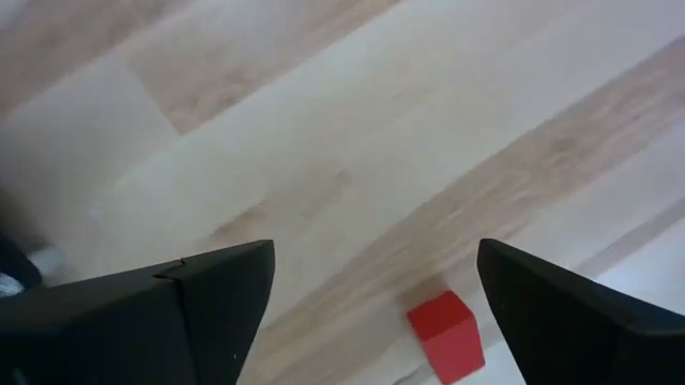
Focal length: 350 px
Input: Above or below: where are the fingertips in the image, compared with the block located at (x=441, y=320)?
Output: Above.
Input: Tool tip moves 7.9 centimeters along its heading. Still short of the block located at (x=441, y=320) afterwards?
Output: No.
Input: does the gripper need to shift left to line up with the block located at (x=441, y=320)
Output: No.
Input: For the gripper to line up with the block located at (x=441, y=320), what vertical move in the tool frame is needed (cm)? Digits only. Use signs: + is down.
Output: 7.3
